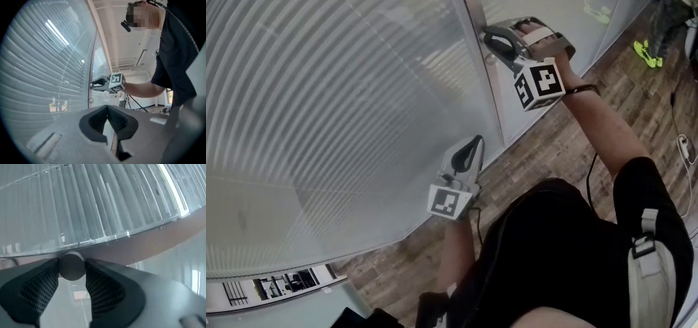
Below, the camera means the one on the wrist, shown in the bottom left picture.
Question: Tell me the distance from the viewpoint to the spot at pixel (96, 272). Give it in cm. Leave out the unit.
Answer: 9.3

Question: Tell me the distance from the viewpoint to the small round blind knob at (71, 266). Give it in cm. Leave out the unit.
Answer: 11.0

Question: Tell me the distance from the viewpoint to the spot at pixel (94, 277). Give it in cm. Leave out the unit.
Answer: 9.8

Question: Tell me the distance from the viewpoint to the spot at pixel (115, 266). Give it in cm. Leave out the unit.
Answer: 9.1

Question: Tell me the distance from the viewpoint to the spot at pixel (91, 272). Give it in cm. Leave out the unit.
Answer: 10.3

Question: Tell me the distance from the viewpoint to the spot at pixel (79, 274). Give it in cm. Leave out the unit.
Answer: 11.4

